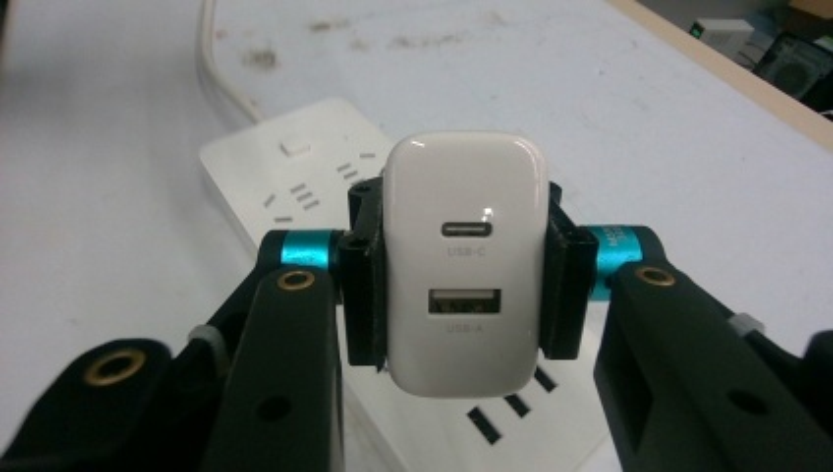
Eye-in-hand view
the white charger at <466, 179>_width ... 3.4 cm
